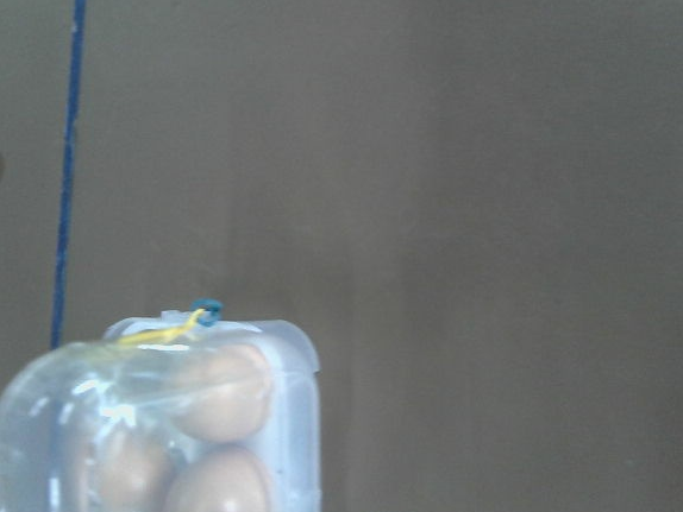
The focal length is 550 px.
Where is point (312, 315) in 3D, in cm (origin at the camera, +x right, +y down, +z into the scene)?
(-1.4, 2.8, 25.8)

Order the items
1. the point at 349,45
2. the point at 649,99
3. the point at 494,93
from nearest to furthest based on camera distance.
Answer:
1. the point at 649,99
2. the point at 494,93
3. the point at 349,45

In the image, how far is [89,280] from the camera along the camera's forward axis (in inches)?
13.10

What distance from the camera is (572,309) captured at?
0.671 feet

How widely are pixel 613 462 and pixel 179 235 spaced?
22.8cm

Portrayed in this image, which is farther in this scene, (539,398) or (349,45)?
(349,45)

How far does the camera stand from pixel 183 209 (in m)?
0.298

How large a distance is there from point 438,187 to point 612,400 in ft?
0.342

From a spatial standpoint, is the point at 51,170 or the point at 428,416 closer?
the point at 428,416

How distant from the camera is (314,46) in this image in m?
0.260

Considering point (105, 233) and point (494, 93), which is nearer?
point (494, 93)

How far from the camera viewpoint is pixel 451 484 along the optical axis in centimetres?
22.6

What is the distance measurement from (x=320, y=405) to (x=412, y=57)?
0.161m

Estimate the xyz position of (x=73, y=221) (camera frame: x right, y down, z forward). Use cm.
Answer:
(-16.6, -2.1, 34.1)

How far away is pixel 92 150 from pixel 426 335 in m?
0.235

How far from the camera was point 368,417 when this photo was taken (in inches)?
9.58

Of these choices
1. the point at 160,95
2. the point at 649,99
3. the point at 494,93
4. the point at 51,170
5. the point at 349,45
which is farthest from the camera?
the point at 51,170

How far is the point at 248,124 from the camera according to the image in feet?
0.913

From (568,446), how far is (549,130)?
0.119 metres

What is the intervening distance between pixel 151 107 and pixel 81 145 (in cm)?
6.2

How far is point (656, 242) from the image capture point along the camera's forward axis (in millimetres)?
192

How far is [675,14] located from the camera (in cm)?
19.1

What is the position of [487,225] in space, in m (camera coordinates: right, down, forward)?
(0.058, -0.012, 0.220)
